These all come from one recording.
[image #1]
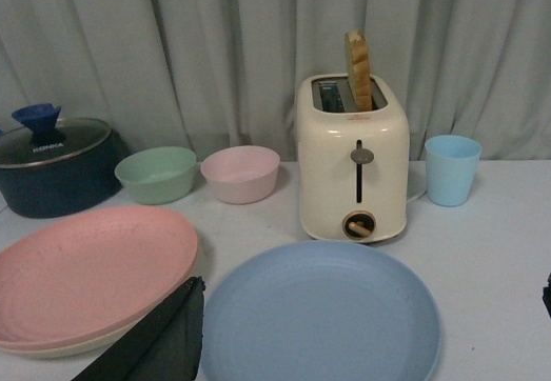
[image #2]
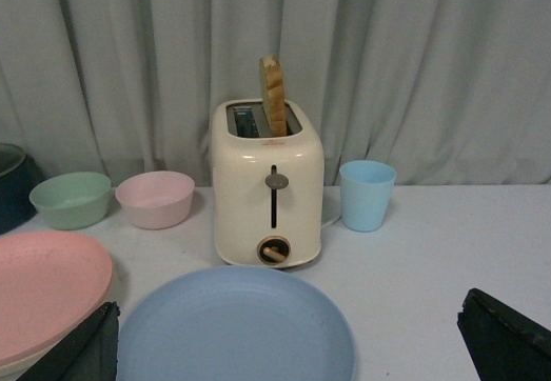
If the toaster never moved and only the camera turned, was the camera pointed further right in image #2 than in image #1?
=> Yes
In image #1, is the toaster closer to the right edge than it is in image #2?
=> Yes
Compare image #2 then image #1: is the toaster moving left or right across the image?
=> Right
